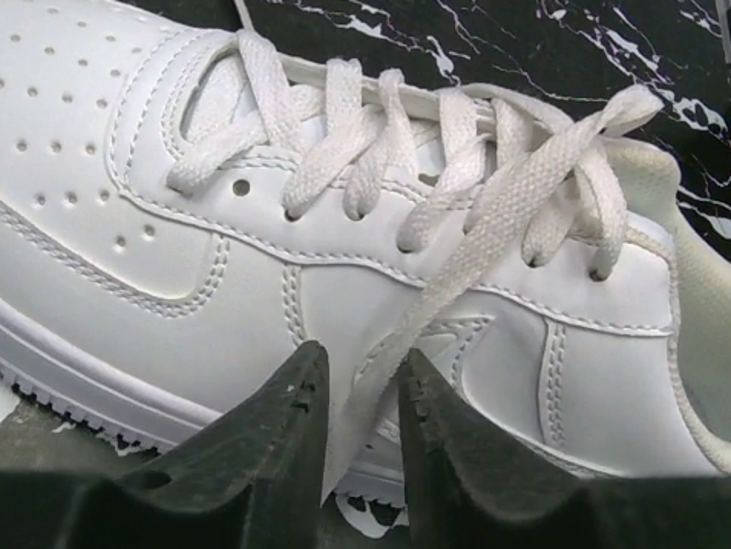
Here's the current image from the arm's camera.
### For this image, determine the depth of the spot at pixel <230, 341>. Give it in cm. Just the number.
15.1

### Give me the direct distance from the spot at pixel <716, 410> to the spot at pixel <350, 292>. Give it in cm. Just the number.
12.4

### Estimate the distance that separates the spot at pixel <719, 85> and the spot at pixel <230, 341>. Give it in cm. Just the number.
38.3

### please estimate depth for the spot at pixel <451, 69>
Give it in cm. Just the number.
30.1

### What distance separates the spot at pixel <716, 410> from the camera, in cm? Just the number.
19.5

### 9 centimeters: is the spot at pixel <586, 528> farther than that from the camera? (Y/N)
N

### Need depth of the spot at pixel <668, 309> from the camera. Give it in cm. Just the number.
13.5

